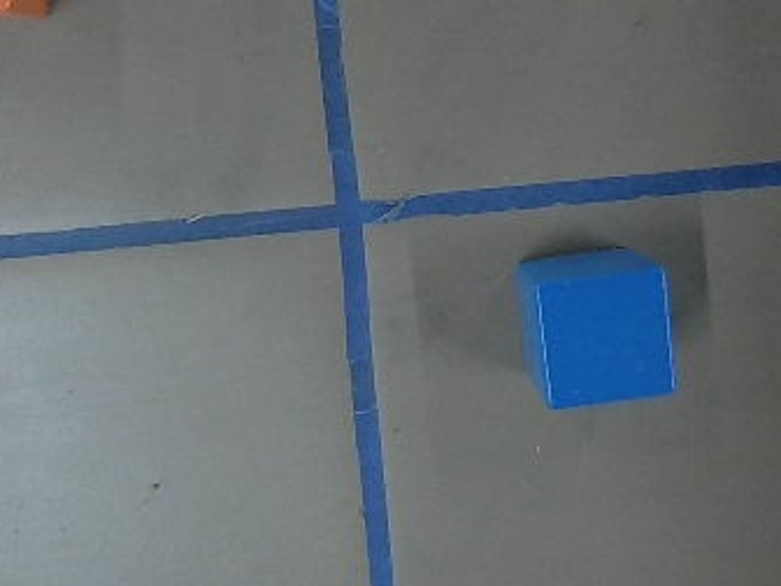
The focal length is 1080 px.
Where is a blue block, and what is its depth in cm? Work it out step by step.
Pixel: (598, 329)
Edges: (588, 254), (608, 400)
Apparent size = √((608 - 588)² + (400 - 254)²) = 147 px
Real size ≈ 5.7 cm
Distance = focal length × real size / apparent size = 1080 × 5.7 / 147 = 41.9 cm
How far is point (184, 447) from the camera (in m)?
0.462
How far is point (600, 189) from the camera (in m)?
0.444
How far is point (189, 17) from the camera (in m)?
0.437
